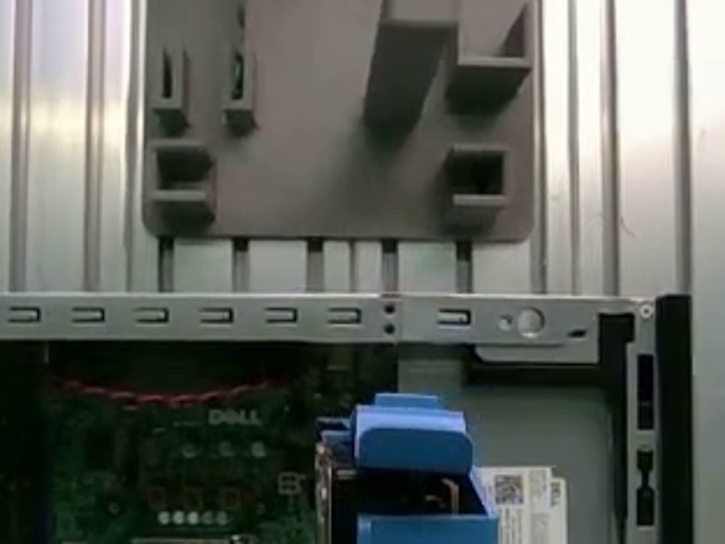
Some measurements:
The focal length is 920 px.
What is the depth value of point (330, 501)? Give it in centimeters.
roughly 13.2 centimeters

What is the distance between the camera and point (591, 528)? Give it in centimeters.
roughly 32.3 centimeters

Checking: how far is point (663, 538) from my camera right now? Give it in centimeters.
roughly 31.3 centimeters

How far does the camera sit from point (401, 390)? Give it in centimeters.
roughly 32.9 centimeters

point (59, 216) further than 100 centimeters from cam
no

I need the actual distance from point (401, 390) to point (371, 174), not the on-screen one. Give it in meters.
roughly 0.191 meters

